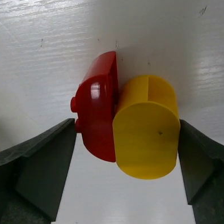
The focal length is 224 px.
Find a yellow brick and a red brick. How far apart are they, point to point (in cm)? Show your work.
Yellow brick: pixel (146, 126), depth ≈ 12.2 cm
Red brick: pixel (95, 107), depth ≈ 12.1 cm
Offset in the image plane ≈ 2.9 cm
Depth offset = 12.2 - 12.1 = 0.1 cm
Distance = sqrt(offset in the image plane^2 + depth offset^2) = sqrt(2.9^2 + 0.1^2) = 2.9 cm
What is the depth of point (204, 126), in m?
0.162
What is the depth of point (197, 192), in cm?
9.9
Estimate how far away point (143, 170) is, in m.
0.138
